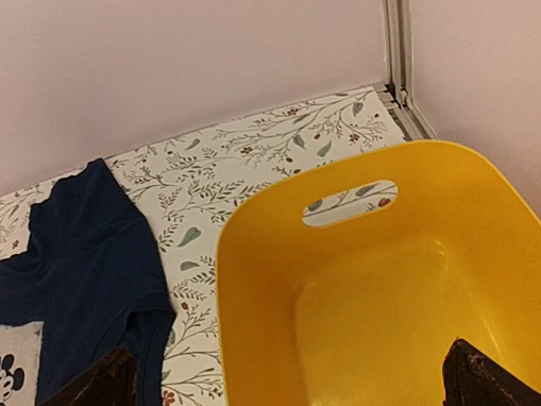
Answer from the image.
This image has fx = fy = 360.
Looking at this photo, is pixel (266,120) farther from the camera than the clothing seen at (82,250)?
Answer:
yep
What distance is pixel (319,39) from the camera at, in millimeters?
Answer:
It's 476 mm away.
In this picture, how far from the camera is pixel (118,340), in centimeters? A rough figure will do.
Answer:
Approximately 34 cm.
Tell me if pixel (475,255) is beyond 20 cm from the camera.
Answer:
yep
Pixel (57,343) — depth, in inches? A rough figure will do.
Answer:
Roughly 14 in from the viewpoint.
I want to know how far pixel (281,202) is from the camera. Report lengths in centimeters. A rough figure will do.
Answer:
28 cm from the camera.
